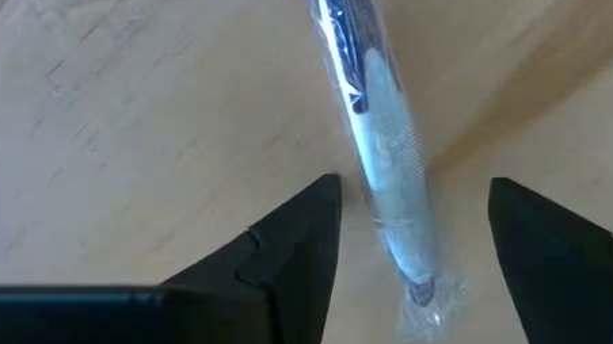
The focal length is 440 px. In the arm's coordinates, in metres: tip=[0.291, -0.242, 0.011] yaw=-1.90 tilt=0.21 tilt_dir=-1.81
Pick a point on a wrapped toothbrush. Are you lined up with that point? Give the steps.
Wrapped toothbrush: at (369, 106)
Going straight down, the gripper lands at: (408, 189)
Gap right in the image ≈ -0.010 m
Gap up in the image ≈ 0.024 m
Image right, in the arm's axes = (cos(yaw), sin(yaw)) = (cos(-1.90), sin(-1.90)) = (-0.323, -0.946)
Image up, in the arm's axes = (-sin(yaw), cos(yaw)) = (0.946, -0.323)
Move = gap right × image right + gap up × image up = -0.010 × (-0.323, -0.946) + 0.024 × (0.946, -0.323) = (0.026, 0.002) m
Goal = tip + move = (0.291, -0.242) + (0.026, 0.002) = (0.317, -0.240) m
Length of the move = √(0.026² + 0.002²) = 0.026 m
Lined up (within 0.02 m)? 0.026 ≥ 0.02, so no
